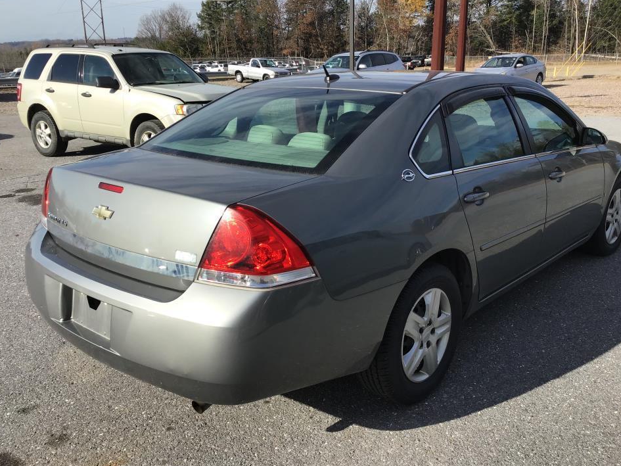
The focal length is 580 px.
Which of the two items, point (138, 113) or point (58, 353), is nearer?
point (58, 353)

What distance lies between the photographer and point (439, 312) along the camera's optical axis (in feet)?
9.86

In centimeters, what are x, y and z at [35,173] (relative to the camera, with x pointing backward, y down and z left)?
(-896, -90, 421)

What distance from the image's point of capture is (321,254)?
7.42 ft

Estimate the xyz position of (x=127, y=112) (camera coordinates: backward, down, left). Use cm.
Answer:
(-929, -192, 290)

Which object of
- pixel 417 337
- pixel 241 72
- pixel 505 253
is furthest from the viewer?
pixel 241 72

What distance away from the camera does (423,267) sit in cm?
280

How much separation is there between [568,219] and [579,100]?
2022cm

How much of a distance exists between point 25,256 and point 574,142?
3729 mm

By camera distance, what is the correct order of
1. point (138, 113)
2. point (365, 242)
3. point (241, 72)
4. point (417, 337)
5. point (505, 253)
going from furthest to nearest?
1. point (241, 72)
2. point (138, 113)
3. point (505, 253)
4. point (417, 337)
5. point (365, 242)

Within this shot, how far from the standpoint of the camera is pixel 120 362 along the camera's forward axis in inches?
94.6

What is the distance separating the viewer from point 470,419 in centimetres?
279

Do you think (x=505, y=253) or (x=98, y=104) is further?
(x=98, y=104)

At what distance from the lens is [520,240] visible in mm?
3522

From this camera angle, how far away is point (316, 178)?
8.21 ft

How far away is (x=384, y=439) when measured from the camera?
2.65 metres

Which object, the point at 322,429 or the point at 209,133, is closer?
the point at 322,429

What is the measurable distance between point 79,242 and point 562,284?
11.6ft

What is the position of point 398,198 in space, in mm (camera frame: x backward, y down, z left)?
(-2632, -158, -400)

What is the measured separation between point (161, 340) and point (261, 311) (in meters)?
0.42

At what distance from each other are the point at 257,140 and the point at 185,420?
4.81ft

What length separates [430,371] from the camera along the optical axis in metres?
2.97

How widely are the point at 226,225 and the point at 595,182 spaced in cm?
335
